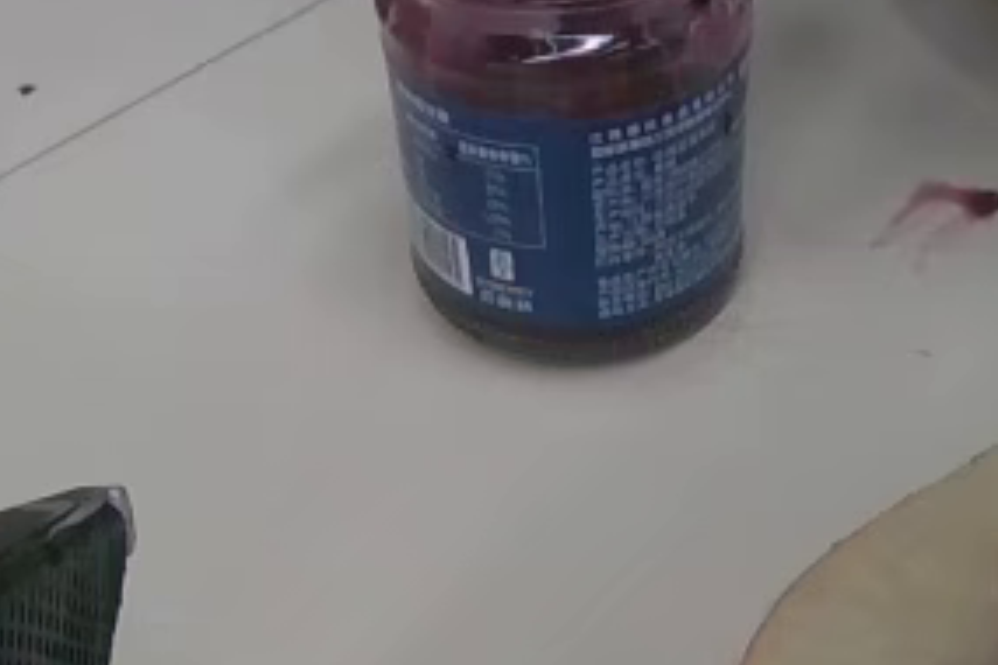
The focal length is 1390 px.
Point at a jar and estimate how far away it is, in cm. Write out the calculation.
Pixel: (569, 50)
Edges: (390, 64), (744, 64)
Size in pixels = 744 - 390 = 354 px
Actual size ≈ 5.1 cm
Depth = focal length · actual size / size in pixels = 1390 · 5.1 / 354 = 20.0 cm
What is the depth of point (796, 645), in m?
0.175
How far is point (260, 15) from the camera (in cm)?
32.1
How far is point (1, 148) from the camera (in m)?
0.293
